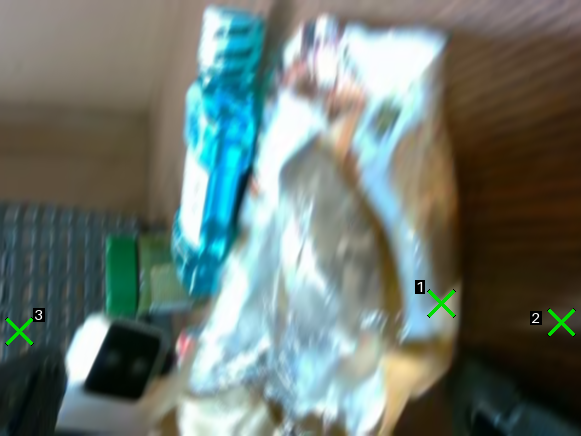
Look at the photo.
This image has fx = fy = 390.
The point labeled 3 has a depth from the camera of 461 millimeters.
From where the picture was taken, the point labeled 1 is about 90 millimeters away.
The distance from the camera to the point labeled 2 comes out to 80 millimeters.
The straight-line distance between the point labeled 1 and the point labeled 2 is 21 millimeters.
